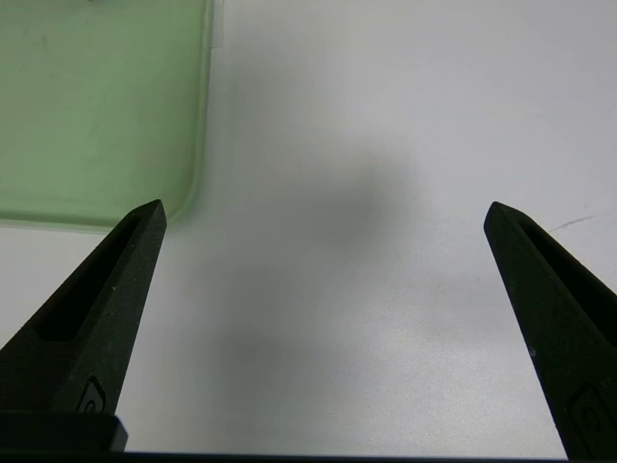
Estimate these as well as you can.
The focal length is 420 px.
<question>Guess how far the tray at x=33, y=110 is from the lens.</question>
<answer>247 millimetres</answer>
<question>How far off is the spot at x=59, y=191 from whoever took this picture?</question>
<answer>246 millimetres</answer>
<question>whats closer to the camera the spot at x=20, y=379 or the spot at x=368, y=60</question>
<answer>the spot at x=20, y=379</answer>
